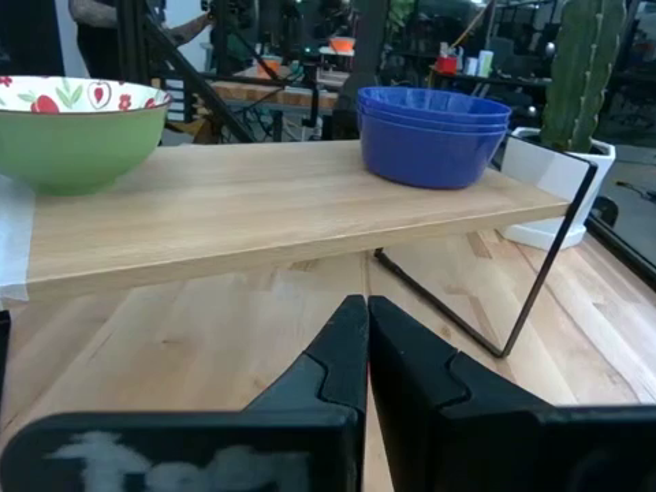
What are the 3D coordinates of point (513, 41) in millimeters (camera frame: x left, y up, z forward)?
(-1621, 1788, 3830)

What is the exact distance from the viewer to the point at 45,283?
18.2cm

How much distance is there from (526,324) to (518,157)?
0.830ft

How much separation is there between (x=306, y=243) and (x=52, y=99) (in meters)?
0.201

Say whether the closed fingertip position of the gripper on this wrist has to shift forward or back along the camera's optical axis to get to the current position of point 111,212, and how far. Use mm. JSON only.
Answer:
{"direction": "forward", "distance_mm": 135}

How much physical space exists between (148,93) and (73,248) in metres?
0.137

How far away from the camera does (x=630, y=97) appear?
3732 mm

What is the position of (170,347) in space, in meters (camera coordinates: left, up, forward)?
(0.129, -0.083, 0.363)

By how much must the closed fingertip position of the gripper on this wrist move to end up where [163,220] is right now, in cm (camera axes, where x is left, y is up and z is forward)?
(10.1, 3.2, 13.1)

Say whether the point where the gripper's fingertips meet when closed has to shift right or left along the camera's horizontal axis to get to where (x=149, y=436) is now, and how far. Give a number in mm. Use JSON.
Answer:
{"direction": "left", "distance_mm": 26}

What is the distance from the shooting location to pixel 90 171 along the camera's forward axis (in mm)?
238

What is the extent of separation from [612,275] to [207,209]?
1.735 feet

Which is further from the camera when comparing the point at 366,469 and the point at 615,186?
the point at 615,186

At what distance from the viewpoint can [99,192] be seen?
26.8 cm

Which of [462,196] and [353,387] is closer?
[353,387]

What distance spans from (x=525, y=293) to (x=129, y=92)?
1.422ft

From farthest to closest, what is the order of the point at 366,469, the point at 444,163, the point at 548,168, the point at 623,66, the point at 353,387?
the point at 623,66, the point at 548,168, the point at 444,163, the point at 366,469, the point at 353,387

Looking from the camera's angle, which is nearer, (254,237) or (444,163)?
(254,237)

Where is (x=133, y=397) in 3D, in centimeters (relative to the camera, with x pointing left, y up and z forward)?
(13.7, -10.6, 31.2)

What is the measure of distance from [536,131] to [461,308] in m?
0.337

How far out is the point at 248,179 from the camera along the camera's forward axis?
313 millimetres

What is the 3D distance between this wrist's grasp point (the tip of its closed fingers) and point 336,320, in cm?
2.2

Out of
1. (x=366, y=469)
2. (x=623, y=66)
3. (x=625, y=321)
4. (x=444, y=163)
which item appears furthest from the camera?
(x=623, y=66)

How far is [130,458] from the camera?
3.4cm

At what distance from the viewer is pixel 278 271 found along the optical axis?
19.21 inches

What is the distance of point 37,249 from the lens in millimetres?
201

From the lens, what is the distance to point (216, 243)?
22.3 cm
